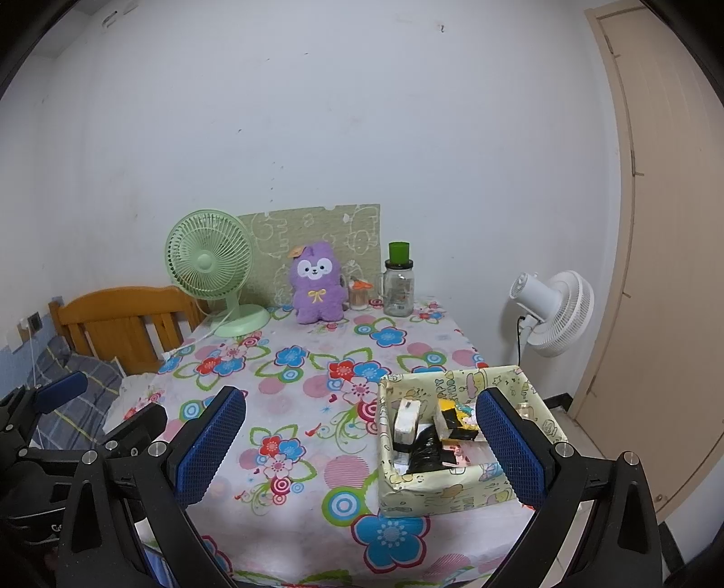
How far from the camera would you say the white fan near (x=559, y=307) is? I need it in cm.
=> About 68.2 centimeters.
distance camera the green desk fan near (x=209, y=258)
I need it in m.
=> About 0.534 meters.
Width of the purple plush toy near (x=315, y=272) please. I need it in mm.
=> About 126 millimeters.
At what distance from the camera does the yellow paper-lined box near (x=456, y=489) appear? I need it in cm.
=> About 20.2 centimeters.
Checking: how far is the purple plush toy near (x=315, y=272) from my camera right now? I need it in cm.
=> About 70.7 centimeters.
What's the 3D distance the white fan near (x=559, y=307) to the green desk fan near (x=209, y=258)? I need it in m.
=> About 0.940 meters.
